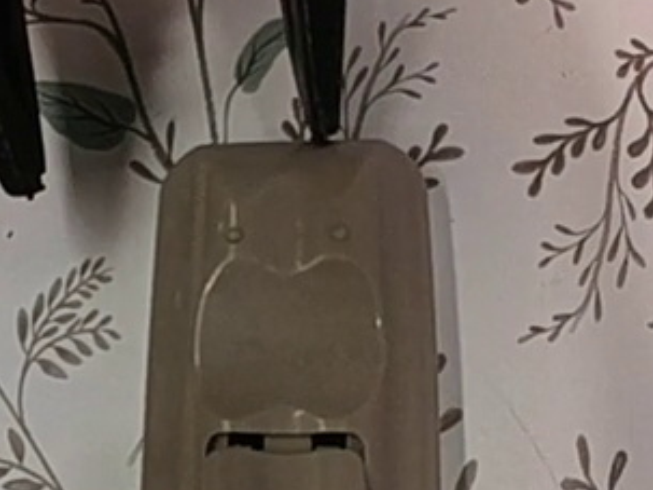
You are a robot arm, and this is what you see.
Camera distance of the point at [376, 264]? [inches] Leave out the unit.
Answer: 4.6
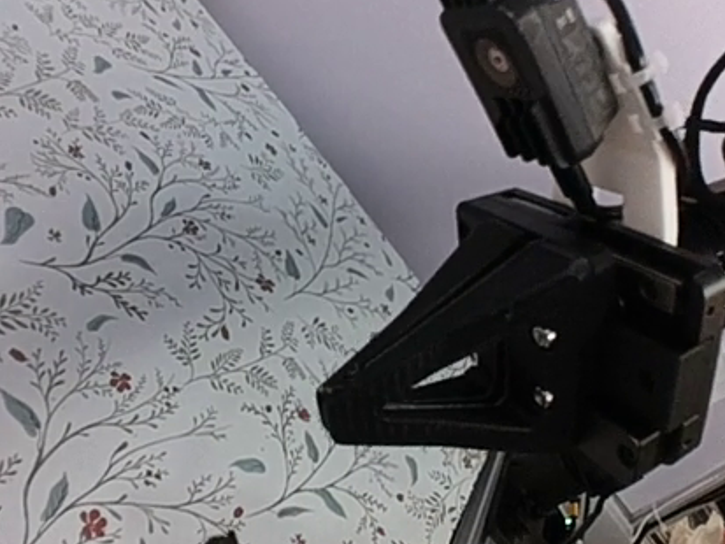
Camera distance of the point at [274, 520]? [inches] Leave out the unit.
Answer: 13.3
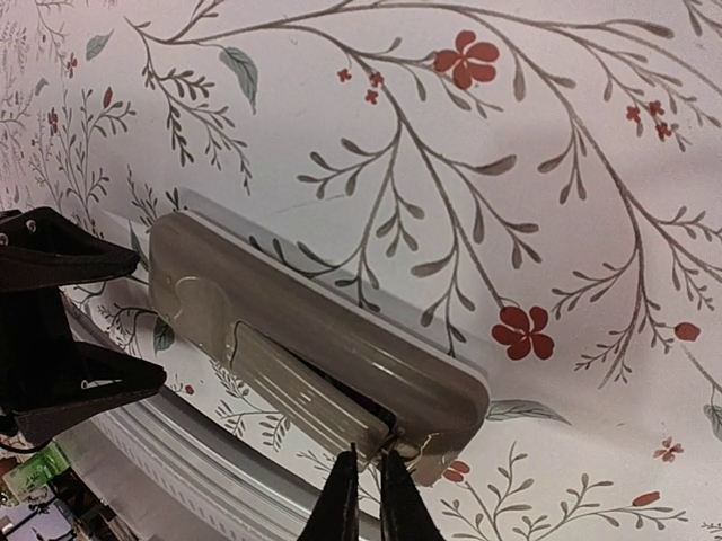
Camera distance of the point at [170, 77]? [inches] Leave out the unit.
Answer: 4.9
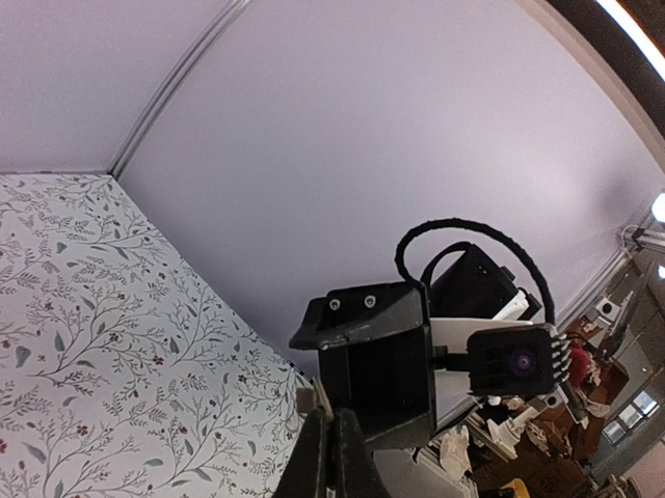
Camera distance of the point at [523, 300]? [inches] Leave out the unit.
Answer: 17.7
